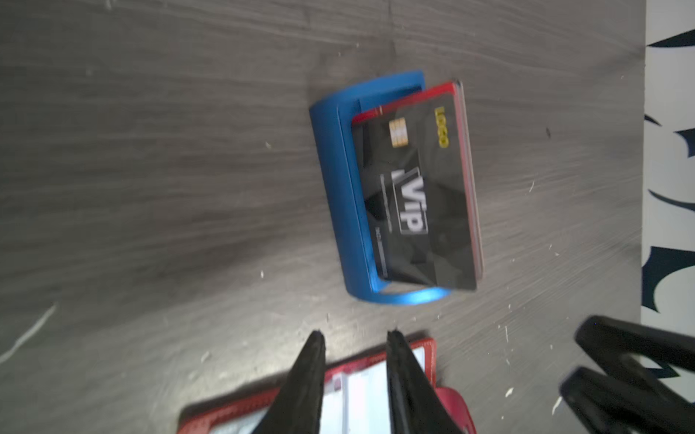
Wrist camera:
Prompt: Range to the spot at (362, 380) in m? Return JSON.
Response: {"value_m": 0.158}

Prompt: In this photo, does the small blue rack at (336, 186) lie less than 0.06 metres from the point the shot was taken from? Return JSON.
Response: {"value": false}

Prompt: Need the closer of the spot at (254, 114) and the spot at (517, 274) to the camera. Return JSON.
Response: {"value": "spot at (254, 114)"}

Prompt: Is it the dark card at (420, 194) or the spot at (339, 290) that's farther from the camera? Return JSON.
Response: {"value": "spot at (339, 290)"}

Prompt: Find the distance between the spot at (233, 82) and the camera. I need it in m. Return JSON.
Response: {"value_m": 0.119}

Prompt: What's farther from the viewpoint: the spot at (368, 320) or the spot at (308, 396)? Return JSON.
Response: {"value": "spot at (368, 320)"}

